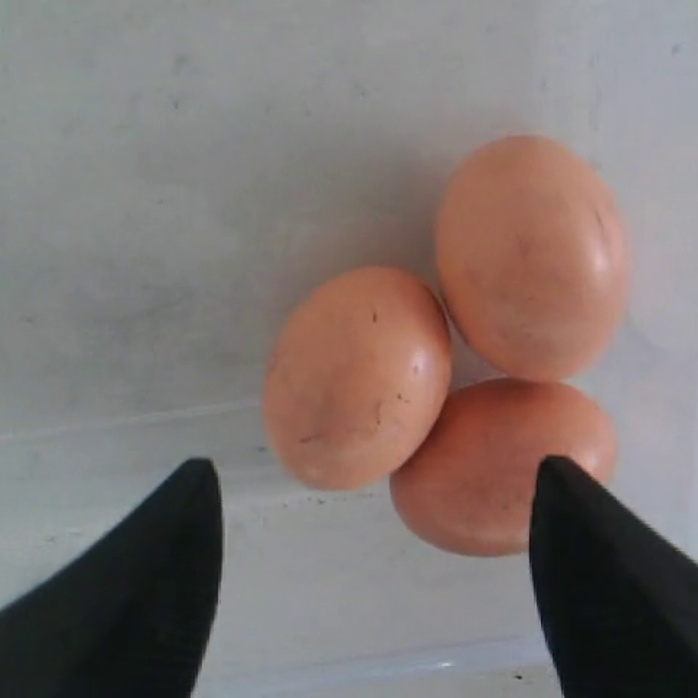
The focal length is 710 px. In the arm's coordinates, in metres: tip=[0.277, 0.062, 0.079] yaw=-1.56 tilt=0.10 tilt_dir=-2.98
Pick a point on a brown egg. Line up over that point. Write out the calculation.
Brown egg: at (463, 493)
Going straight down, the gripper lands at: (375, 402)
Gap right in the image ≈ 0.021 m
Gap up in the image ≈ -0.025 m
Image right, in the arm's axes = (cos(yaw), sin(yaw)) = (cos(-1.56), sin(-1.56)) = (0.011, -1.000)
Image up, in the arm's axes = (-sin(yaw), cos(yaw)) = (1.000, 0.011)
Move = gap right × image right + gap up × image up = 0.021 × (0.011, -1.000) + (-0.025) × (1.000, 0.011) = (-0.025, -0.021) m
New position = tip + move = (0.277, 0.062) + (-0.025, -0.021) = (0.252, 0.041) m
Length of the move = √((-0.025)² + (-0.021)²) = 0.033 m
Lined up to begin with (within 0.02 m)? 0.033 ≥ 0.02, so no
